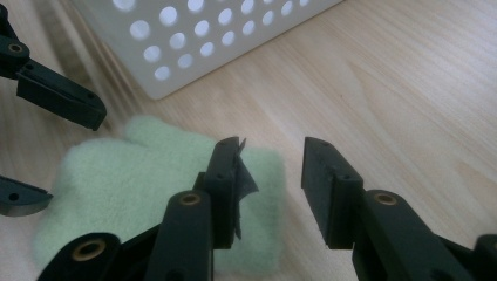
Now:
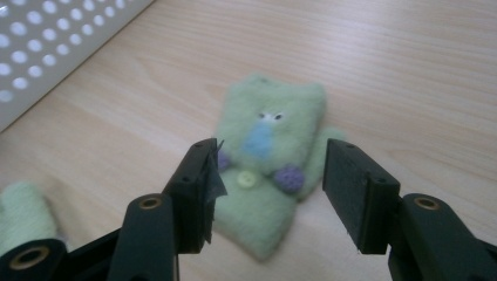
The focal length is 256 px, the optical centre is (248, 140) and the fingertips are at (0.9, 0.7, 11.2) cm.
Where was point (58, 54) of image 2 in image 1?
[260, 22]
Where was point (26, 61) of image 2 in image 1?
[228, 24]
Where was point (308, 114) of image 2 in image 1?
out of view
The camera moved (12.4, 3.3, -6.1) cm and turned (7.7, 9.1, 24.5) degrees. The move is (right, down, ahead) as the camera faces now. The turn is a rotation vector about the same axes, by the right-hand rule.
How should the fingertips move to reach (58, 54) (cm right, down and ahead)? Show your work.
In image 1: (260, 22)
Lens distortion: small
With the camera's turn undone = (260, 22) rotated by (-7.7, -9.1, -24.5) degrees = (179, 73)
Disparity in x = 179 - 58 = 121 px
Pixels from centre = 179 - 248 = -69 px
Depth = (focal length × move right - pixels from centre × move ahead) / disparity = (256 × 12.4 - (-69) × (-6.1)) / 121 = (3174.4 - 420.9) / 121 = 2753.5 / 121 = 22.8 cm
Right of the camera ≈ -17.2 cm
Down from the camera ≈ -7.7 cm
From the fingertips = (right, down, depth) - fingertips = (-17.2, -7.7, 22.8) - (0.9, 0.7, 11.2) = (-18.1, -8.4, 11.6) cm
Between the fingers? no
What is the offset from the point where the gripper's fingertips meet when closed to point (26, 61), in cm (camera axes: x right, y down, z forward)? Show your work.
In image 1: (228, 24)
Lens distortion: small
With the camera's turn undone = (228, 24) rotated by (-7.7, -9.1, -24.5) degrees = (150, 86)
Disparity in x = 150 - 26 = 124 px
Pixels from centre = 150 - 248 = -98 px
Depth = (focal length × move right - pixels from centre × move ahead) / disparity = (256 × 12.4 - (-98) × (-6.1)) / 124 = (3174.4 - 597.8) / 124 = 2576.6 / 124 = 20.8 cm
Right of the camera ≈ -18.2 cm
Down from the camera ≈ -6.5 cm
From the fingertips = (right, down, depth) - fingertips = (-18.2, -6.5, 20.8) - (0.9, 0.7, 11.2) = (-19.1, -7.2, 9.6) cm
Between the fingers? no
